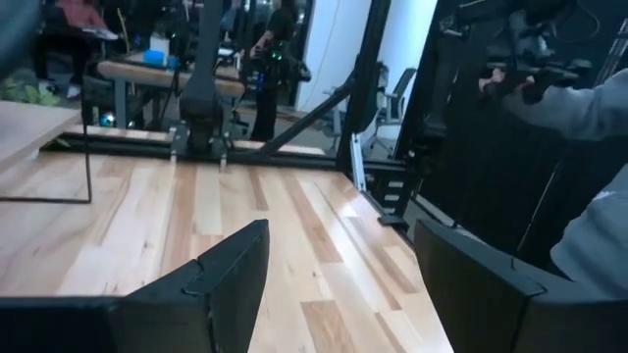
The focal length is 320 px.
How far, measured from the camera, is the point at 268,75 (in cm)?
214.3

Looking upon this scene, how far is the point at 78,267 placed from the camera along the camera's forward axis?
0.37 m

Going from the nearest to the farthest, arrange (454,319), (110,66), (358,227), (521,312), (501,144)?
(521,312) < (454,319) < (358,227) < (110,66) < (501,144)

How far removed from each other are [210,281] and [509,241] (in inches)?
103.12

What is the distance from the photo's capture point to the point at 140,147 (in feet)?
2.32

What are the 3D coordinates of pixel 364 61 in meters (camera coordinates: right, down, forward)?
(0.113, -0.279, 0.745)

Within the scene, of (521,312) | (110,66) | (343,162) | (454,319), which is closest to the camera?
(521,312)

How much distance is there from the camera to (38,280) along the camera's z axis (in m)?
0.35

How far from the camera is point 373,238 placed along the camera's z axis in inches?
22.50

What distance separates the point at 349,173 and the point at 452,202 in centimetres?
216.2

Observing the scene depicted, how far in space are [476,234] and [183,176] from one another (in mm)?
2429

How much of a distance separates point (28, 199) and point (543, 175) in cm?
245.3

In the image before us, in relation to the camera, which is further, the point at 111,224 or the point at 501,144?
the point at 501,144

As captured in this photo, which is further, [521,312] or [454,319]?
[454,319]

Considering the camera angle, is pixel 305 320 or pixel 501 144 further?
pixel 501 144

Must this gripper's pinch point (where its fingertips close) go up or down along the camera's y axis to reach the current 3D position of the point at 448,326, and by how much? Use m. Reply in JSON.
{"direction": "down", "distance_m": 0.021}

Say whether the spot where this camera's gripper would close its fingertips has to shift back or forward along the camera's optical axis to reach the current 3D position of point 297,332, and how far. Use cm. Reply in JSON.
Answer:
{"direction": "forward", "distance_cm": 24.2}

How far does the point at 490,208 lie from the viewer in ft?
7.80

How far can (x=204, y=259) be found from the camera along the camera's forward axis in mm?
74

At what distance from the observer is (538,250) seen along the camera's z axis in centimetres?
206.6

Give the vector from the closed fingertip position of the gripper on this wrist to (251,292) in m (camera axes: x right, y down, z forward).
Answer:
(-0.027, 0.011, -0.024)

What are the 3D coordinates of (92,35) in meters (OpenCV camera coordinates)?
(-2.438, -1.574, 3.428)

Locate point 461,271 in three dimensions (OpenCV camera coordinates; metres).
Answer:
(0.036, 0.023, 0.079)

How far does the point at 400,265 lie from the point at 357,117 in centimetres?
41.6

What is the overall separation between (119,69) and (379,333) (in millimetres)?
1983

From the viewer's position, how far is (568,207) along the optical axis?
1.90m

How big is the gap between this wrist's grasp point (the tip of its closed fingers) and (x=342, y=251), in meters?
0.42
